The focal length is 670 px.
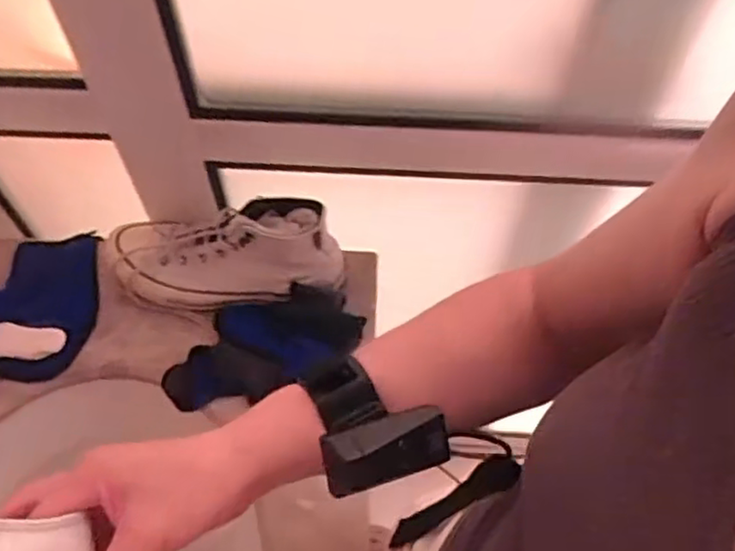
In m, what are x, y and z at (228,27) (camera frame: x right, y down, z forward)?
(-0.109, -0.193, 0.527)

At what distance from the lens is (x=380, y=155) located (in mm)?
663

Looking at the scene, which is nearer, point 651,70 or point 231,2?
point 231,2

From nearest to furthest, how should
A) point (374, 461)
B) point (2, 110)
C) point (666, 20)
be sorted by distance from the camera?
1. point (374, 461)
2. point (666, 20)
3. point (2, 110)

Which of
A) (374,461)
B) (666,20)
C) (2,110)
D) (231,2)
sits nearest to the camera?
(374,461)

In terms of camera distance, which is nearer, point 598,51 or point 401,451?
point 401,451

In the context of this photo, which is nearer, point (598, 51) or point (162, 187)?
point (598, 51)

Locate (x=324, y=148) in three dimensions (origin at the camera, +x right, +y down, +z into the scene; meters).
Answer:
(-0.042, -0.124, 0.661)

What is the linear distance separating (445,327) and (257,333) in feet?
1.061

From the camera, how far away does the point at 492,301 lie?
41.8 centimetres

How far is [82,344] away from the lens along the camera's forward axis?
2.313ft

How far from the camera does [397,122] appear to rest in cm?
62.5

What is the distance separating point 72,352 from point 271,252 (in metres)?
0.237

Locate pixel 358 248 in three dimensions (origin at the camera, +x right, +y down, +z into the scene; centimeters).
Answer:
(-1.0, -3.0, 77.1)

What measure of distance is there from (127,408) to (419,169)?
38.8 cm

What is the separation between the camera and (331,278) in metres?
0.694

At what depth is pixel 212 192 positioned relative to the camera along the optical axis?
71.8cm

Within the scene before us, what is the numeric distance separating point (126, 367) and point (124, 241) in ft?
0.441

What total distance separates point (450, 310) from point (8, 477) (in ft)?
1.661

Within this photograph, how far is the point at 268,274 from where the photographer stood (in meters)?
0.686

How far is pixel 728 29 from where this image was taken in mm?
521

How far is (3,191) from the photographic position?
2.603 ft

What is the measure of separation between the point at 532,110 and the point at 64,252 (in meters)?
0.531
